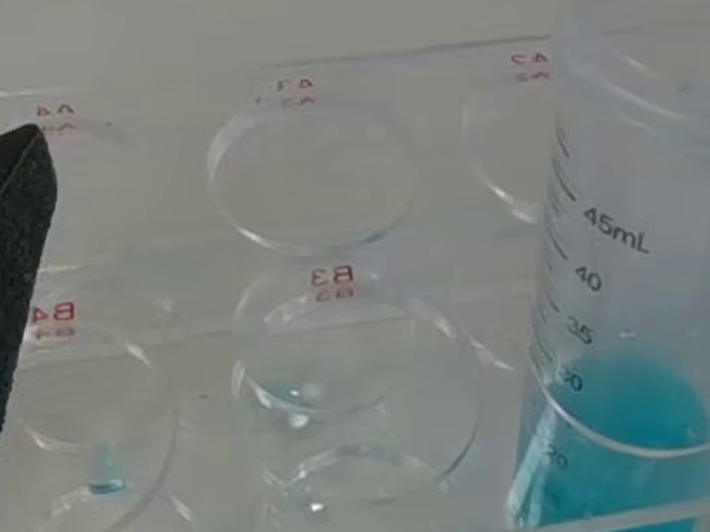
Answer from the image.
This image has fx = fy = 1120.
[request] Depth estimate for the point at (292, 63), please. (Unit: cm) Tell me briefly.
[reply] The point at (292, 63) has a depth from the camera of 28.5 cm.
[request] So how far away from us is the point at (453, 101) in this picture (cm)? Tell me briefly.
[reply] From where the picture was taken, the point at (453, 101) is about 27.7 cm away.
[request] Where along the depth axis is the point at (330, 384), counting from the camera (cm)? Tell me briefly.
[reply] Along the camera's viewing axis, the point at (330, 384) is 22.7 cm out.
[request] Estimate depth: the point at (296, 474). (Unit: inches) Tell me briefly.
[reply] The point at (296, 474) has a depth from the camera of 8.5 in.
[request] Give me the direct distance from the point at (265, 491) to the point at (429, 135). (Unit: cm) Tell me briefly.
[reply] Between the point at (265, 491) and the point at (429, 135), the distance is 9.9 cm.
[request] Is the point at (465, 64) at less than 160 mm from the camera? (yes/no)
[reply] No.
